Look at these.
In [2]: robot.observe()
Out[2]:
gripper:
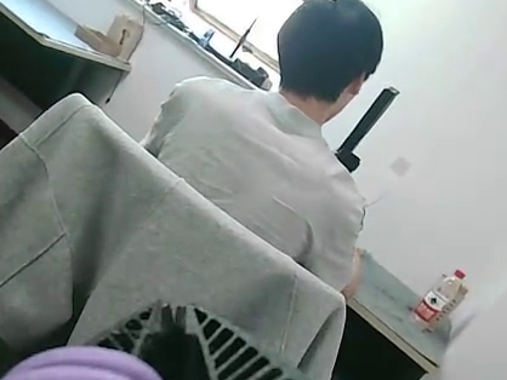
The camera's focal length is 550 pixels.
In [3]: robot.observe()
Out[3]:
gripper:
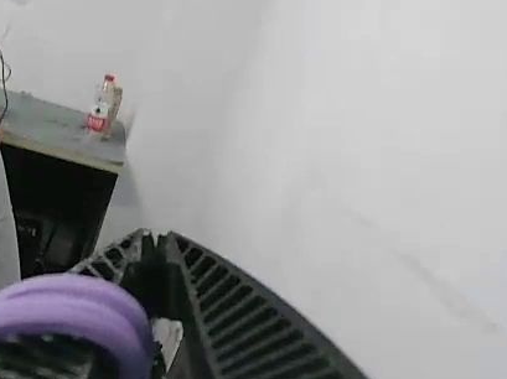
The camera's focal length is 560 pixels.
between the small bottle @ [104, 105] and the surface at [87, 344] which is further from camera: the small bottle @ [104, 105]
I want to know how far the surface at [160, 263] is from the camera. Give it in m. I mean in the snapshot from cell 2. about 0.66 metres
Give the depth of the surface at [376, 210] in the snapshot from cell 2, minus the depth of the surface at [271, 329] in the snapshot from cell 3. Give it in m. 2.02 metres
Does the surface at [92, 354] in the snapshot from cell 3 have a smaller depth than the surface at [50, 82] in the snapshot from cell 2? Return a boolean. true
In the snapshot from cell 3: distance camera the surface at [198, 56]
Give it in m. about 1.79 metres
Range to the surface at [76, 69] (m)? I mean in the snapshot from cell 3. about 2.03 metres
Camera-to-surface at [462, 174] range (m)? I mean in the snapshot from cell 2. about 2.01 metres
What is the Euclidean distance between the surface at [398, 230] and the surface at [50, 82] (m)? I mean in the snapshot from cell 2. about 1.68 metres
